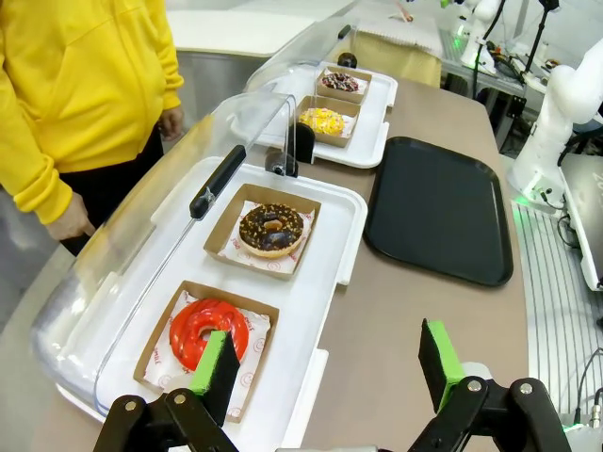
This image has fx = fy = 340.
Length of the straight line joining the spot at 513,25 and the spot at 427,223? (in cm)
245.0 cm.
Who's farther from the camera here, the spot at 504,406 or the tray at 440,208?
The tray at 440,208.
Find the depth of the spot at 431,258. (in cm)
50.8 cm.
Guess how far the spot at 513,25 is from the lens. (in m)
1.879 m.
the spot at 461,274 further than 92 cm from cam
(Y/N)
N.
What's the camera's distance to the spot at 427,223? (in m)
0.557 m.
